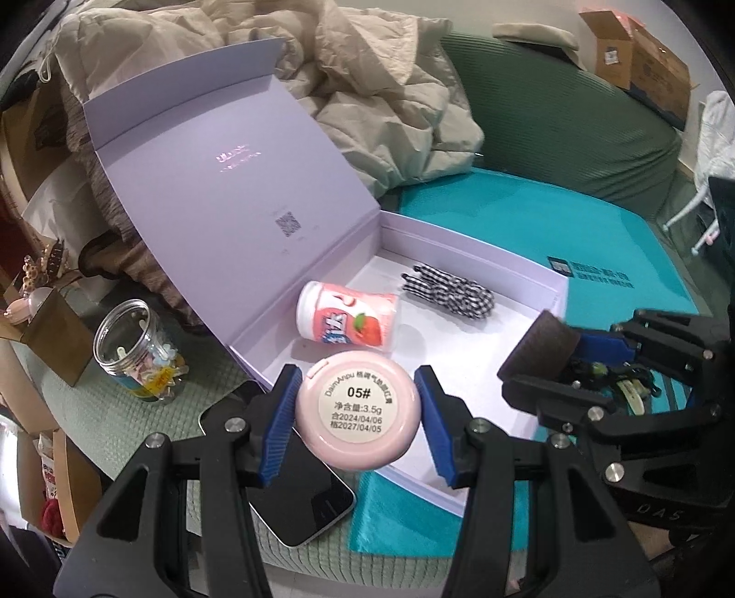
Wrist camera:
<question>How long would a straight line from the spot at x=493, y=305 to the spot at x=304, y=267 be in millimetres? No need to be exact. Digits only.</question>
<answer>182</answer>
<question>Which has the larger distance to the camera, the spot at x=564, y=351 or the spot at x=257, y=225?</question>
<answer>spot at x=257, y=225</answer>
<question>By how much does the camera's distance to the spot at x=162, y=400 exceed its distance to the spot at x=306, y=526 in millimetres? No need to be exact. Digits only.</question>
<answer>69</answer>
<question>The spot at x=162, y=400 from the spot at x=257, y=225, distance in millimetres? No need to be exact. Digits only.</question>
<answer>201</answer>
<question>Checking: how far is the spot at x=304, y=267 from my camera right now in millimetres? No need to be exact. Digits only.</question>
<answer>252</answer>
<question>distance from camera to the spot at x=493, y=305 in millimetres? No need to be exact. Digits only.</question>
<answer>252</answer>
